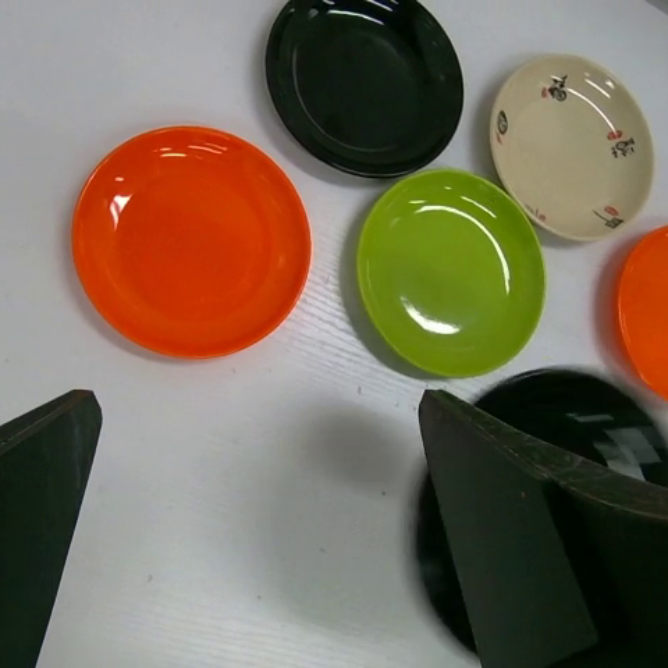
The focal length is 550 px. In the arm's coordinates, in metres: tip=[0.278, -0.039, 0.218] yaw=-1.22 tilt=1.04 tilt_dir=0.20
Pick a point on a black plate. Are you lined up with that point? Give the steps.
Black plate: pixel (365, 75)
Spot straight below the gripper: (192, 409)
Gap right in the image ≈ 0.121 m
Gap up in the image ≈ 0.240 m
Image right, in the arm's axes = (cos(yaw), sin(yaw)) = (cos(-1.22), sin(-1.22)) = (0.344, -0.939)
Image up, in the arm's axes = (-sin(yaw), cos(yaw)) = (0.939, 0.344)
Move = gap right × image right + gap up × image up = 0.121 × (0.344, -0.939) + 0.240 × (0.939, 0.344) = (0.267, -0.031) m
Target = tip + move = (0.278, -0.039) + (0.267, -0.031) = (0.545, -0.070) m
Length of the move = √(0.267² + (-0.031)²) = 0.269 m
Lined up (within 0.02 m)? 0.269 ≥ 0.02, so no
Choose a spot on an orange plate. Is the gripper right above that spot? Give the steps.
Orange plate: pixel (192, 235)
Spot straight below the gripper: (192, 409)
Gap right in the image ≈ -0.001 m
Gap up in the image ≈ 0.112 m
Image right, in the arm's axes = (cos(yaw), sin(yaw)) = (cos(-1.22), sin(-1.22)) = (0.344, -0.939)
Image up, in the arm's axes = (-sin(yaw), cos(yaw)) = (0.939, 0.344)
Move = gap right × image right + gap up × image up = -0.001 × (0.344, -0.939) + 0.112 × (0.939, 0.344) = (0.105, 0.039) m
Target = tip + move = (0.278, -0.039) + (0.105, 0.039) = (0.383, 0.000) m
Length of the move = √(0.105² + 0.039²) = 0.112 m
Lined up (within 0.02 m)? 0.112 ≥ 0.02, so no
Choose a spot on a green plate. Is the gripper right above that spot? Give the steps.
Green plate: pixel (451, 279)
Spot straight below the gripper: (192, 409)
Gap right in the image ≈ 0.187 m
Gap up in the image ≈ 0.094 m
Image right, in the arm's axes = (cos(yaw), sin(yaw)) = (cos(-1.22), sin(-1.22)) = (0.344, -0.939)
Image up, in the arm's axes = (-sin(yaw), cos(yaw)) = (0.939, 0.344)
Move = gap right × image right + gap up × image up = 0.187 × (0.344, -0.939) + 0.094 × (0.939, 0.344) = (0.153, -0.143) m
Target = tip + move = (0.278, -0.039) + (0.153, -0.143) = (0.431, -0.182) m
Length of the move = √(0.153² + (-0.143)²) = 0.209 m
Lined up (within 0.02 m)? 0.209 ≥ 0.02, so no
